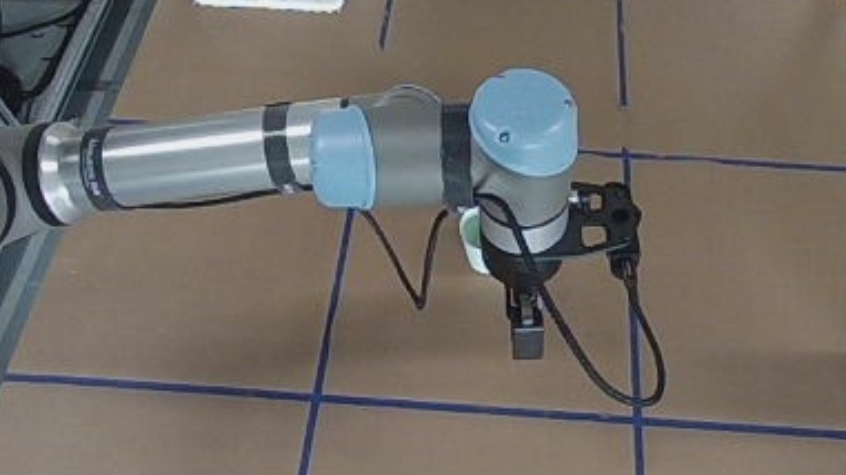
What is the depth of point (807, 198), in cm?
119.0
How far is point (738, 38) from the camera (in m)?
1.38
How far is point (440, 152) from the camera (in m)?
0.58
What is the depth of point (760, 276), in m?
1.12
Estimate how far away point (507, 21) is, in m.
1.40
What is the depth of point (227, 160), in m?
0.71
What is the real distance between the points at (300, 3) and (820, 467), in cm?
104.9
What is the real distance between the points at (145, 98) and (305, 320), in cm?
48.2
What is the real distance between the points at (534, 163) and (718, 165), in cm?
73.3
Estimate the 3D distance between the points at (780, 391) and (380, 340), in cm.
51.0
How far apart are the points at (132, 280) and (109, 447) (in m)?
0.23
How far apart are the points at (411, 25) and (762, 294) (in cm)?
70.3
